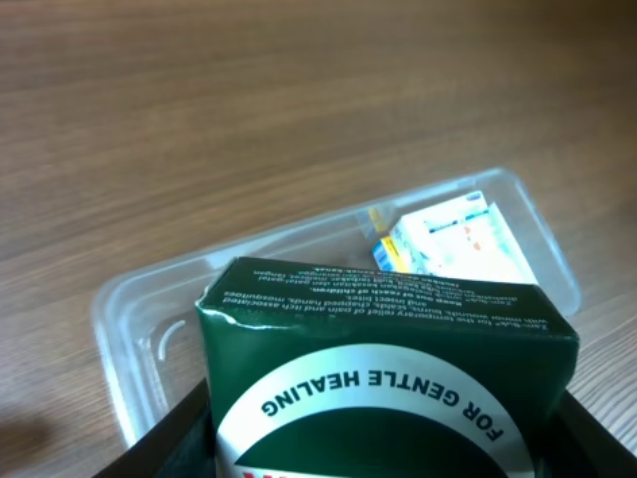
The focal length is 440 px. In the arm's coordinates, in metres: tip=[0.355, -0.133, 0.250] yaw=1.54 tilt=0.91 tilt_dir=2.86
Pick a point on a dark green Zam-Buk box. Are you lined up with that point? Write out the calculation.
Dark green Zam-Buk box: pixel (389, 374)
Going straight down, the gripper lands at: (376, 391)
Offset right in the picture: about -0.008 m, after correcting for the viewing angle (in raw pixels, the point is right of the landing spot)
Offset up in the picture: about 0.001 m
Picture right, in the arm's axes = (cos(yaw), sin(yaw)) = (cos(1.54), sin(1.54)) = (0.031, 1.000)
Picture up, in the arm's axes = (-sin(yaw), cos(yaw)) = (-1.000, 0.031)
Move = offset right * picture right + offset up * picture up = -0.008 * (0.031, 1.000) + 0.001 * (-1.000, 0.031) = (-0.001, -0.008) m
Goal = tip + move = (0.355, -0.133) + (-0.001, -0.008) = (0.354, -0.141) m
Distance to move = sqrt((-0.001)^2 + (-0.008)^2) = 0.008 m
Lined up (within 0.02 m)? 0.008 < 0.02, so yes
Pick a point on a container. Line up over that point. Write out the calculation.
Container: pixel (153, 344)
Going straight down, the gripper lands at: (376, 391)
Offset right in the picture: about -0.089 m
Offset up in the picture: about 0.047 m
Picture right, in the arm's axes = (cos(yaw), sin(yaw)) = (cos(1.54), sin(1.54)) = (0.031, 1.000)
Picture up, in the arm's axes = (-sin(yaw), cos(yaw)) = (-1.000, 0.031)
Move = offset right * picture right + offset up * picture up = -0.089 * (0.031, 1.000) + 0.047 * (-1.000, 0.031) = (-0.050, -0.088) m
Goal = tip + move = (0.355, -0.133) + (-0.050, -0.088) = (0.305, -0.221) m
Distance to move = sqrt((-0.050)^2 + (-0.088)^2) = 0.101 m
Lined up already (within 0.02 m)? 0.101 >= 0.02, so no
